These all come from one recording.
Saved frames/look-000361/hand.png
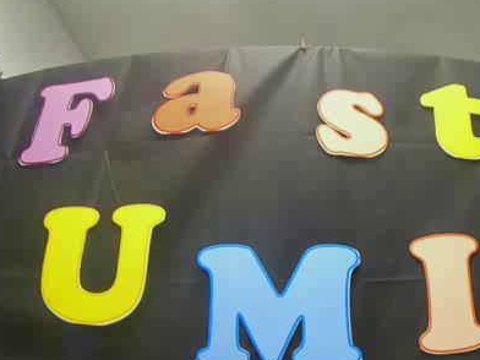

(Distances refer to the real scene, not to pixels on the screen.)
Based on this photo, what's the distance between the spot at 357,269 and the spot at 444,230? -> 9.0 inches.
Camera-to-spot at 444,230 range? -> 30.5 inches.
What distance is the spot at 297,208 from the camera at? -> 33.4 inches.
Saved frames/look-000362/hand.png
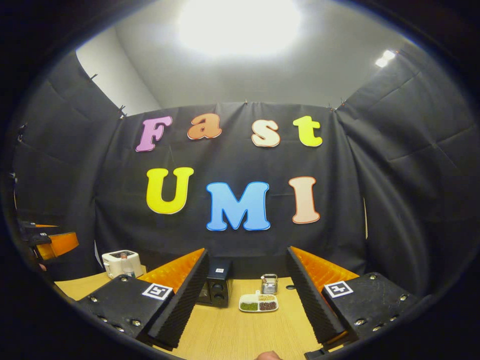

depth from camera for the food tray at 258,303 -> 18.3 inches.
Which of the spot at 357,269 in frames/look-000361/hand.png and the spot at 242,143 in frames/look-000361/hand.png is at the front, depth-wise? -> The spot at 357,269 in frames/look-000361/hand.png.
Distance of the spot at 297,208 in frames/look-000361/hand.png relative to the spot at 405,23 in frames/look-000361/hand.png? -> 77.0 inches.
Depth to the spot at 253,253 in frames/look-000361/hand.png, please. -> 32.1 inches.
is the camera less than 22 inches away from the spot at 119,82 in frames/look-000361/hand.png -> No.
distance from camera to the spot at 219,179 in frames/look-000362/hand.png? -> 35.2 inches.
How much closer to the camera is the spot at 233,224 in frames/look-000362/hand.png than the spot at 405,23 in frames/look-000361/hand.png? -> 51.5 inches.
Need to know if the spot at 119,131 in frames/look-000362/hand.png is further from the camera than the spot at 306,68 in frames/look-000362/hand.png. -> No.
